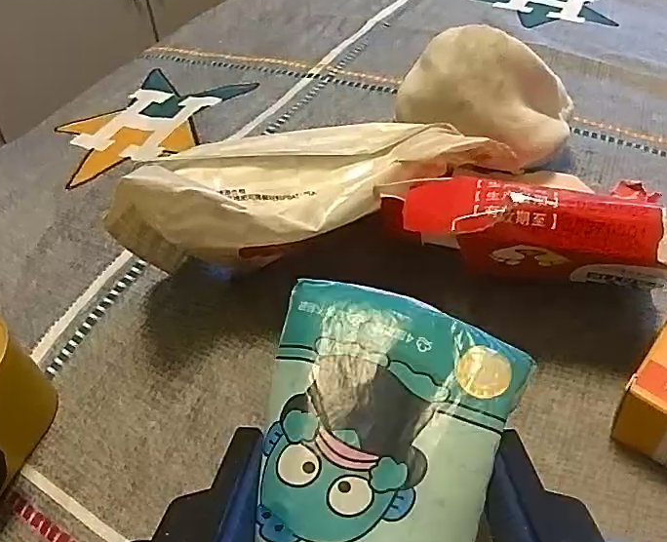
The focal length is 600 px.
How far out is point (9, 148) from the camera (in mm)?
288

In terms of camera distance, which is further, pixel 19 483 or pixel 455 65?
pixel 455 65

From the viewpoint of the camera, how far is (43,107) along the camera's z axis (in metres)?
0.917

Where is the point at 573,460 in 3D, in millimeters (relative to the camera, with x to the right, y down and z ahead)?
(62, 49, 140)

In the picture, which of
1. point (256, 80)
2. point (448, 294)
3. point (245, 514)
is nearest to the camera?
point (245, 514)

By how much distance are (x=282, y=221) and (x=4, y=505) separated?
0.116 metres

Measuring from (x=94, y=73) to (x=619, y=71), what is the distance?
3.124 feet

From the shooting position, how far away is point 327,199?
16.6 centimetres

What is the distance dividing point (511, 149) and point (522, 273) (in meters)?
0.045

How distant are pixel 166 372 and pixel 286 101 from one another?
16.0cm

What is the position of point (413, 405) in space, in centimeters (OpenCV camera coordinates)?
(1.5, 2.4, 10.7)

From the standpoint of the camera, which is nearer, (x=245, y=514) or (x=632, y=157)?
(x=245, y=514)

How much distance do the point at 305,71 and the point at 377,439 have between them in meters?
0.246

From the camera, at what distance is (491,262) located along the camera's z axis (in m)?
0.167

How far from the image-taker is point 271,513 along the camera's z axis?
10.1cm

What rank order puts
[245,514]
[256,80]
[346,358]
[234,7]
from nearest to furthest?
[245,514]
[346,358]
[256,80]
[234,7]

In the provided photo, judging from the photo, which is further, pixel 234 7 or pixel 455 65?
pixel 234 7

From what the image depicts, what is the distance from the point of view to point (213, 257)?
0.568 feet

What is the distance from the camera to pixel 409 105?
21.8 centimetres

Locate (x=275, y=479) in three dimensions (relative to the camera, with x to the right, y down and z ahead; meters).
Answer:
(-0.011, 0.038, 0.104)

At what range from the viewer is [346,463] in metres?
0.103

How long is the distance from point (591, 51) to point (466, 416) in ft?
0.919

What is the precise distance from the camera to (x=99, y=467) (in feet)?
0.503
